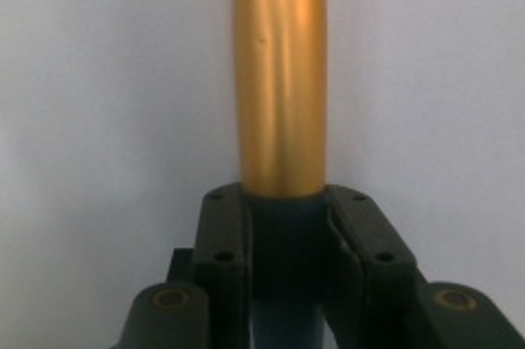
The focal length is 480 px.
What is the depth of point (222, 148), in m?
0.10
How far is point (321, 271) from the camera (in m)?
0.08
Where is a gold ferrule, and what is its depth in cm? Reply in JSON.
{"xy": [277, 5], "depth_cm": 6.9}
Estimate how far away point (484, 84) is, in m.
0.10
